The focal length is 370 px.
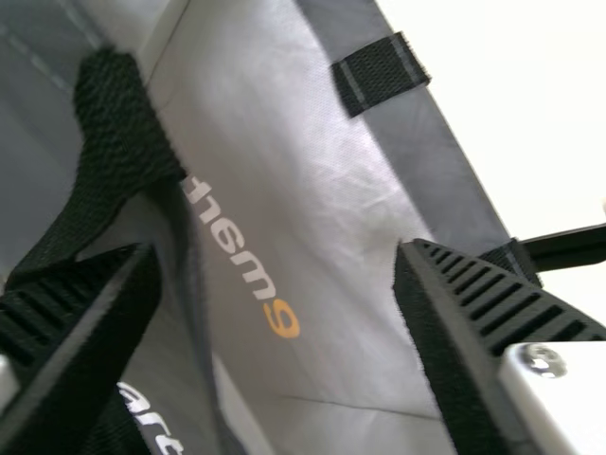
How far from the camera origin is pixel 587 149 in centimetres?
40.0

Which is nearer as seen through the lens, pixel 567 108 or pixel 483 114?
pixel 567 108

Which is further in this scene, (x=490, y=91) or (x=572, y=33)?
(x=490, y=91)

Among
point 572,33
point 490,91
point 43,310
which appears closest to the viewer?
point 43,310

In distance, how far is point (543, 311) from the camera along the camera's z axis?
0.08 metres

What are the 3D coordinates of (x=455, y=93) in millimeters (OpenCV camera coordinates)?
(204, -179, 495)

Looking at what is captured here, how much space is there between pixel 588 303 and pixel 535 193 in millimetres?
141

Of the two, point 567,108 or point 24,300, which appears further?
point 567,108

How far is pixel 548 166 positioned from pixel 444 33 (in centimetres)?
21.8

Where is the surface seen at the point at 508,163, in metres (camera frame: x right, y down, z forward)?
(0.257, -0.080, 0.463)

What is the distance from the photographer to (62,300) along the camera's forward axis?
86 millimetres

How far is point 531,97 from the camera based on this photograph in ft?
1.41

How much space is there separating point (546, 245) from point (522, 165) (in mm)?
101

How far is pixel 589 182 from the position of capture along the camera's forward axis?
40.5cm

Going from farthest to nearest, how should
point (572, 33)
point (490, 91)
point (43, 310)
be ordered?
point (490, 91)
point (572, 33)
point (43, 310)

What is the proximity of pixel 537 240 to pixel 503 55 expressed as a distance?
227 mm

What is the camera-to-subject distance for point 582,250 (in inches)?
16.48

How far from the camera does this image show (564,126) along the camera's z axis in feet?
1.35

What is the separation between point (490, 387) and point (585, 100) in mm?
453

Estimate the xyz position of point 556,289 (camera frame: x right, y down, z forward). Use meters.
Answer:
(0.310, 0.077, 0.452)

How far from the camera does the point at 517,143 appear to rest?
451 mm

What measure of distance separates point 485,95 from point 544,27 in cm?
8.9

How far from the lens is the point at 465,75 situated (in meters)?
0.48
